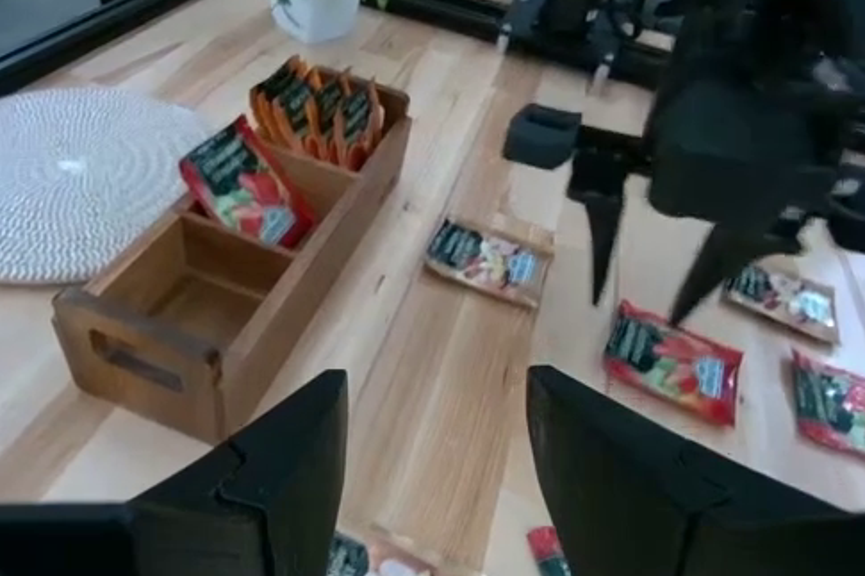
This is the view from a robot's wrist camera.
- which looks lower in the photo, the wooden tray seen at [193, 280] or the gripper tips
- The gripper tips
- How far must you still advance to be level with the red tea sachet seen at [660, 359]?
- Approximately 0.204 meters
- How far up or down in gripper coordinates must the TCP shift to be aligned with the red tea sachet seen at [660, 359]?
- Down: 0.092 meters
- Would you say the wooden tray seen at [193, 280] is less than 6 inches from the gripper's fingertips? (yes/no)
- No
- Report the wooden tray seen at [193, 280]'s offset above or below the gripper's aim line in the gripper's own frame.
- Down: 0.043 meters
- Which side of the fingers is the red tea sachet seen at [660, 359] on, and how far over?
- Right: 0.146 meters
